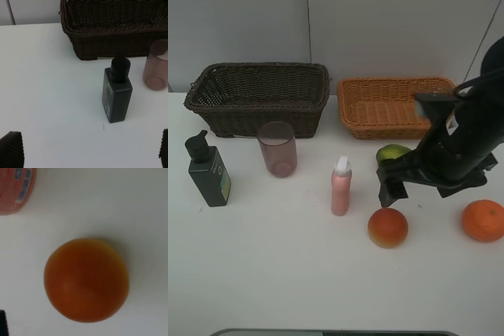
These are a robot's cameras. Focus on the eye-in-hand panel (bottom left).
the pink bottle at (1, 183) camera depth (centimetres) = 16.5
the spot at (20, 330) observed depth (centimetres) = 24.4
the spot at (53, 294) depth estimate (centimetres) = 19.1
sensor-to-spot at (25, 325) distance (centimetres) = 24.2
